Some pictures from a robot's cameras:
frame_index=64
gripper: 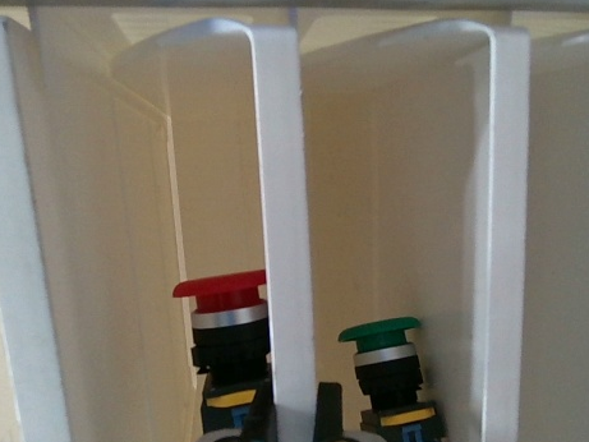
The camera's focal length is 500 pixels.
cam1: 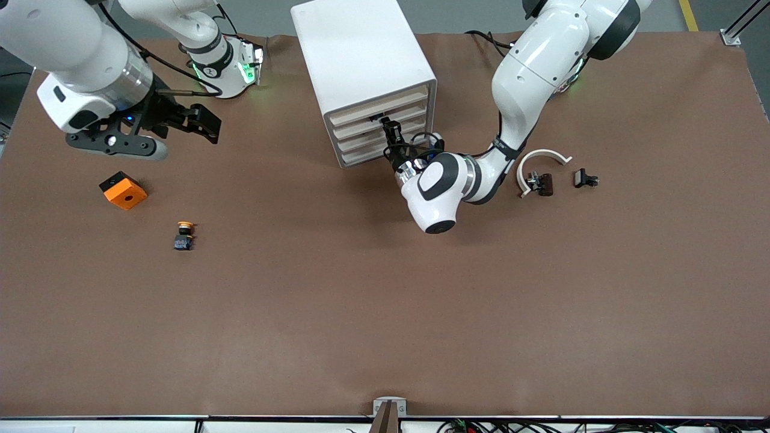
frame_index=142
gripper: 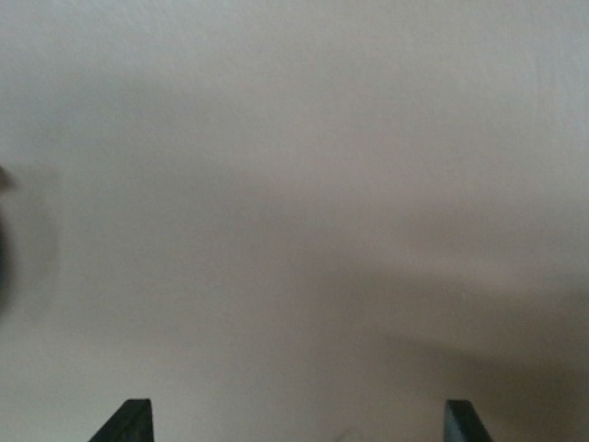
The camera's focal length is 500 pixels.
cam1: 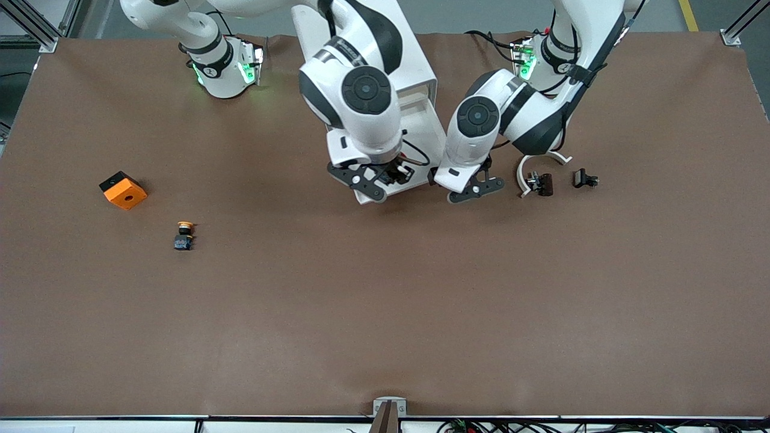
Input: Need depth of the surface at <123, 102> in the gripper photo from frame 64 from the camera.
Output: About 8.8 inches.
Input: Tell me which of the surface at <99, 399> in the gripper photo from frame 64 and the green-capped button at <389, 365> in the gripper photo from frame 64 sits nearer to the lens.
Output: It's the surface at <99, 399> in the gripper photo from frame 64.
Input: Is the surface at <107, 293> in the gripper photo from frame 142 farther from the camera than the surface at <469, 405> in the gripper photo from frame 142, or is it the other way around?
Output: The surface at <107, 293> in the gripper photo from frame 142 is more distant.
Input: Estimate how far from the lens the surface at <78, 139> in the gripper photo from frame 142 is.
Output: Close to 11.5 inches.
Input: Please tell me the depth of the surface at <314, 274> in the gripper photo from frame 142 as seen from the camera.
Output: 11.3 inches, roughly.
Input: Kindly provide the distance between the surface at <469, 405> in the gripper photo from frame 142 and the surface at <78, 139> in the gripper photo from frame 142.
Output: Approximately 10.0 inches.
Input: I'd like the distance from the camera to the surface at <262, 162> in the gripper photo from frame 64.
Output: Maybe 4.9 inches.
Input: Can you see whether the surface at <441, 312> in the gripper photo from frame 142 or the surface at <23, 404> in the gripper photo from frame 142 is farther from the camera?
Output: That's the surface at <23, 404> in the gripper photo from frame 142.
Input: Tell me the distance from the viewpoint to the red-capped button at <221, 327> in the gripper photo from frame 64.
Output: Approximately 7.6 inches.
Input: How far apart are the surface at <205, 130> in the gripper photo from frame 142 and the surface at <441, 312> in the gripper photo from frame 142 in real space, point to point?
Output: Just about 6.6 inches.
